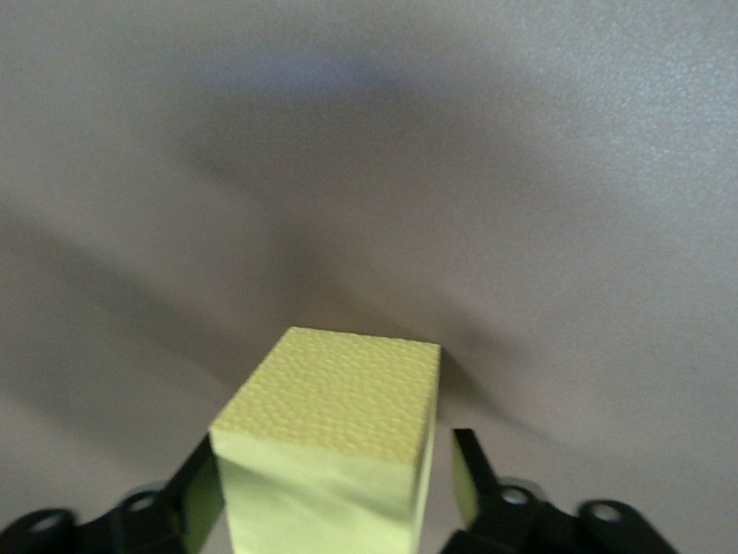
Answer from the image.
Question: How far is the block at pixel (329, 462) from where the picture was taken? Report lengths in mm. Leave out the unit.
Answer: 117

